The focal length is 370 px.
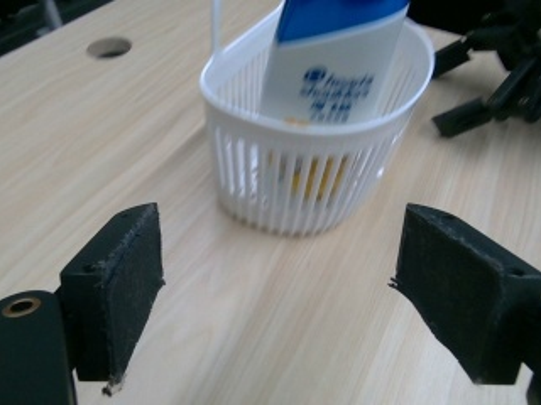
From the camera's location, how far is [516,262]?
7.2 centimetres

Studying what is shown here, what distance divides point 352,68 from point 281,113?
0.041 metres

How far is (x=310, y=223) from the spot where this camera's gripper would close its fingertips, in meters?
0.132

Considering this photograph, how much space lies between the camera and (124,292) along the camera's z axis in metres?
0.073

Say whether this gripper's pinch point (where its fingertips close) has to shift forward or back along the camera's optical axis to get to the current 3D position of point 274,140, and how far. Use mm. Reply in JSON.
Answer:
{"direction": "forward", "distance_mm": 69}

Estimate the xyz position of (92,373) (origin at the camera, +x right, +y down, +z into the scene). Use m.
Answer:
(-0.035, 0.034, 0.069)

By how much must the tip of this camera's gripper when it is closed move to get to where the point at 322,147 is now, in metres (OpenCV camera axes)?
(0.023, -0.035, 0.071)

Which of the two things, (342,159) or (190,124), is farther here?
(190,124)

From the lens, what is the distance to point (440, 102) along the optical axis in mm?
368

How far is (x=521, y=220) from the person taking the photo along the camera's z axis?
282 millimetres

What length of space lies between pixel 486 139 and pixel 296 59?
249mm

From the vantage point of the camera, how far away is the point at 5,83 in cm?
34.7

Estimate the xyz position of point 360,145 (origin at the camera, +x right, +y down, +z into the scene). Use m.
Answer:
(0.046, -0.029, 0.191)

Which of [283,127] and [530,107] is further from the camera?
[530,107]

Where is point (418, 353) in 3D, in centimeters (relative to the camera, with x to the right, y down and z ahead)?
(8.5, 8.7, 21.5)

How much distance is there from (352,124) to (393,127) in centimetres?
2.3

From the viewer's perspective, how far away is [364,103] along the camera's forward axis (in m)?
0.183

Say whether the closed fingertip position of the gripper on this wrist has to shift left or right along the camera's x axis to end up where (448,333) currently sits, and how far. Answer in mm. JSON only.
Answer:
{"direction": "right", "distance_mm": 37}

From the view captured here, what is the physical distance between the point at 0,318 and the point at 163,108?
0.992 ft

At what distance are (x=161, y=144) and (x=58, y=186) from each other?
0.285ft

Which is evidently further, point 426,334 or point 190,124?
point 190,124

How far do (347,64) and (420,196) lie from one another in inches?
6.29

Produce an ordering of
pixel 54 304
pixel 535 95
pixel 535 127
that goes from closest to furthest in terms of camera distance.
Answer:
pixel 54 304 < pixel 535 95 < pixel 535 127

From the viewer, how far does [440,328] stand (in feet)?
0.282

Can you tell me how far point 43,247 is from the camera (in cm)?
23.9

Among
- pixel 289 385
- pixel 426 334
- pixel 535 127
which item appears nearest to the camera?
pixel 289 385

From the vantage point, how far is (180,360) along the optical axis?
0.662ft
